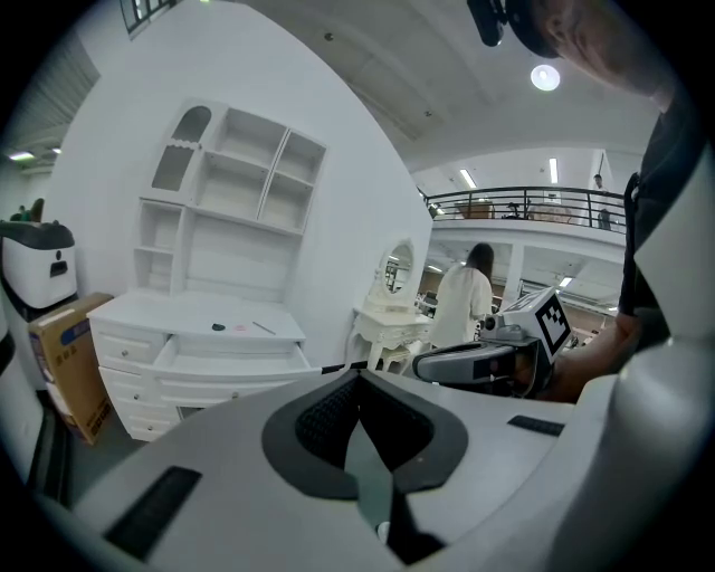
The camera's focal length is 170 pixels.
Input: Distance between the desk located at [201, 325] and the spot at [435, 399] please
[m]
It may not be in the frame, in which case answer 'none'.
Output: 0.84
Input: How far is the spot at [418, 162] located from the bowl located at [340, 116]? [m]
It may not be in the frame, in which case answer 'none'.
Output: none
